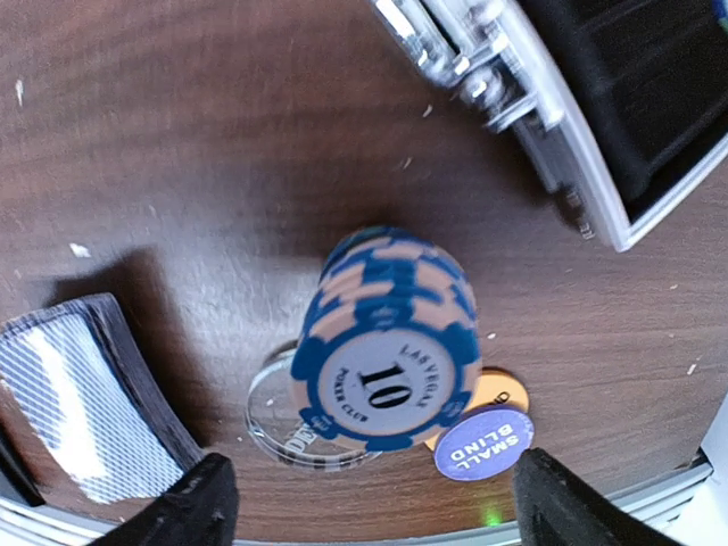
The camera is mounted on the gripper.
teleop check: sideways distance from claw to the orange chip at (509,393)?
Options: right: 5.7 centimetres | left: 5.7 centimetres
-> right: 5.7 centimetres
distance left right from fingers to the grey-blue-backed card deck at (68,398)?
Options: right: 10.9 centimetres | left: 10.9 centimetres
-> left: 10.9 centimetres
Is the gripper going to be short of the orange chip at (509,393) even after moving 9 centimetres in the direction it points?
Options: Yes | No
-> No
Along the gripper's pointing direction, would the grey-blue-backed card deck at (68,398) lie beyond a 3 centimetres advance?
Options: No | Yes
-> No
